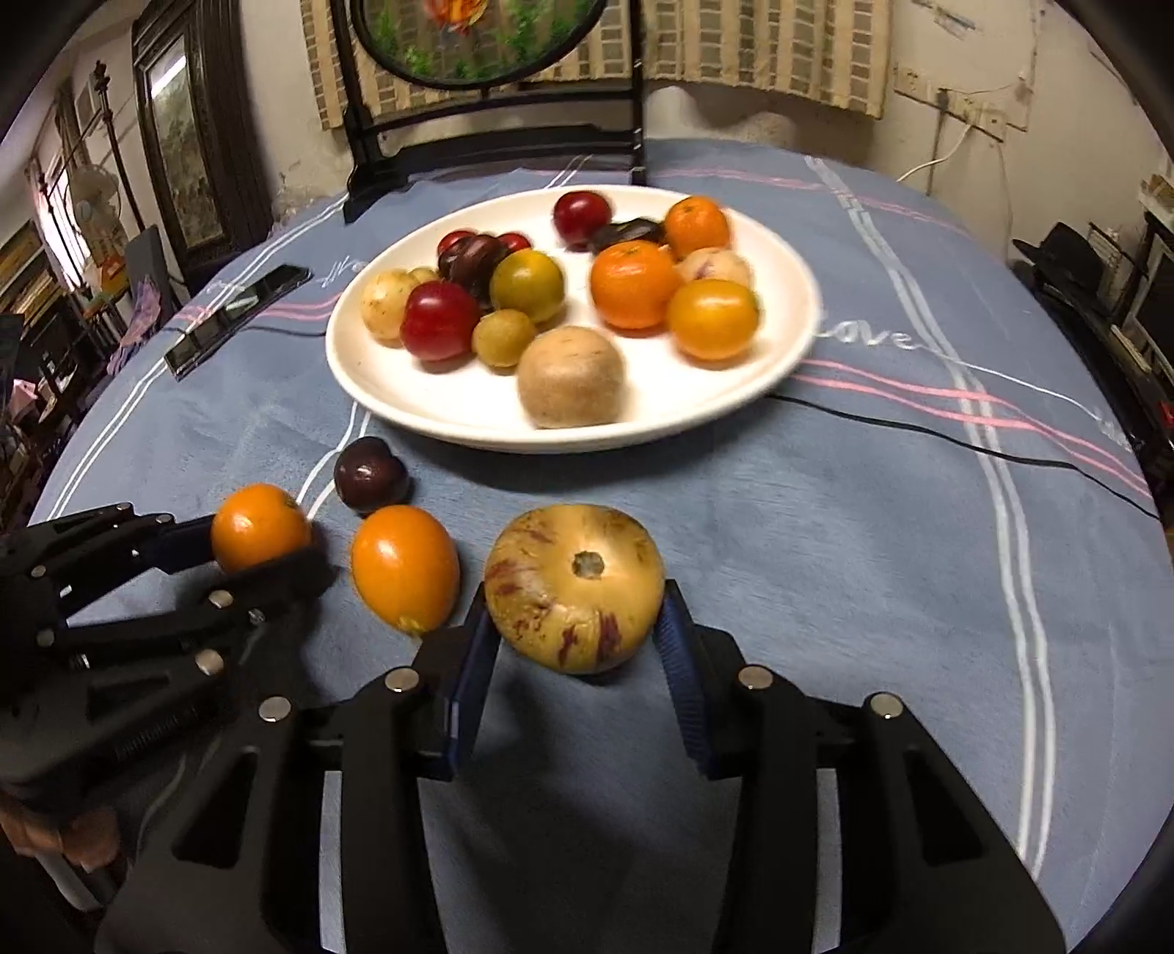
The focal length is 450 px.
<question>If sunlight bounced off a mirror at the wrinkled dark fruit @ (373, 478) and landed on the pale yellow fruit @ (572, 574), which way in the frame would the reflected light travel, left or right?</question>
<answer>right</answer>
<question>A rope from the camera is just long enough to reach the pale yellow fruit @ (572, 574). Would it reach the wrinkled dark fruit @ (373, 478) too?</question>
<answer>no</answer>
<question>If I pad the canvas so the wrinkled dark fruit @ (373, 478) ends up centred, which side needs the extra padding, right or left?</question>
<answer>left</answer>
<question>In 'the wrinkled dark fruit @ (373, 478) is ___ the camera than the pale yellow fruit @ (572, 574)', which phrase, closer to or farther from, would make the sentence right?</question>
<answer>farther from</answer>
